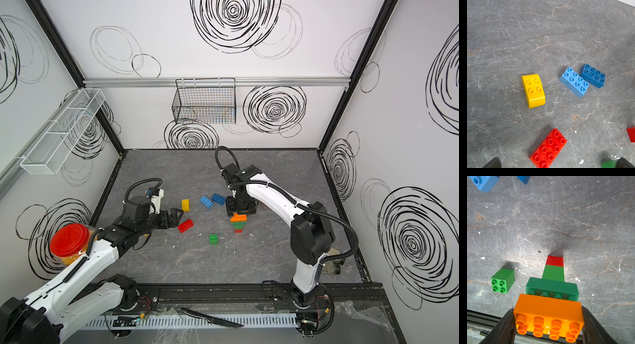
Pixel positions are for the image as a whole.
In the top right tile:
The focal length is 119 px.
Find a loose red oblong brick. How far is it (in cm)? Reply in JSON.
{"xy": [548, 150], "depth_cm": 20.1}
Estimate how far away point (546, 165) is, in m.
0.190
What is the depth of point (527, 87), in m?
0.221
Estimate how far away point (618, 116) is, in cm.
30.8
